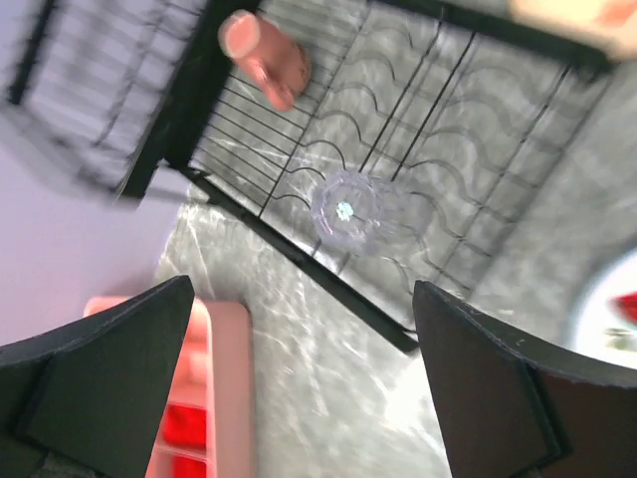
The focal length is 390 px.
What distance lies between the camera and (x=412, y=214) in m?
0.41

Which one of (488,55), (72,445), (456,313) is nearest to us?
(72,445)

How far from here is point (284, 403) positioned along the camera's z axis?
0.47m

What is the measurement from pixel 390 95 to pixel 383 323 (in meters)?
0.25

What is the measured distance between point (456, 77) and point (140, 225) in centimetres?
44.7

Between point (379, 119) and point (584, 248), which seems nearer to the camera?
point (584, 248)

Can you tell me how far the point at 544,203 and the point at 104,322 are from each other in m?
0.37

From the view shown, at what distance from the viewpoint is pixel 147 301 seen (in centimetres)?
11.5

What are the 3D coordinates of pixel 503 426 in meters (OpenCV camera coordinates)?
(0.037, 0.037, 0.077)

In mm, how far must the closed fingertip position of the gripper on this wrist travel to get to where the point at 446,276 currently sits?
280

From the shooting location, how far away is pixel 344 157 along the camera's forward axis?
1.496 ft

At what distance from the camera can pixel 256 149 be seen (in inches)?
20.41

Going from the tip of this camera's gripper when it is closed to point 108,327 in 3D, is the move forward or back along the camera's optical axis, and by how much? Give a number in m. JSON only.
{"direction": "back", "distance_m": 0.055}

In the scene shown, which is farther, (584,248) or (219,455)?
(219,455)

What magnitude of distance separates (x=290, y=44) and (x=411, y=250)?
0.854ft

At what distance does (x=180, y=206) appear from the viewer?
0.58 m

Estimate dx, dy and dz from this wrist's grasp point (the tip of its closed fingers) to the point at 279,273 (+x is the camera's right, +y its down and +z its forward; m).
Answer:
(-0.042, 0.022, 0.341)

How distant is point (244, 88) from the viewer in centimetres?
53.6

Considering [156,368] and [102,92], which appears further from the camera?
[102,92]

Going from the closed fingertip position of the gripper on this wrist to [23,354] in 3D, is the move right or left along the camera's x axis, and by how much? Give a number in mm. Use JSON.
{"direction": "left", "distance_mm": 51}

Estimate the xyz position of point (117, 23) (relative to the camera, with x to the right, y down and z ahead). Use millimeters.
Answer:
(-213, -233, 411)

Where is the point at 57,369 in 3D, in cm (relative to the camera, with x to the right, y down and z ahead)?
(-4.9, 2.4, 7.3)

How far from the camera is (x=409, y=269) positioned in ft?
1.35

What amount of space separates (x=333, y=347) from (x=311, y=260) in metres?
0.11

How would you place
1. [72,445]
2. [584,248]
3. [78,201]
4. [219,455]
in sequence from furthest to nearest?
[78,201] → [219,455] → [584,248] → [72,445]

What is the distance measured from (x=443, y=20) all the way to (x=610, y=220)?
0.25 m

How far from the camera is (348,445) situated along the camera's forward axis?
43.1 cm
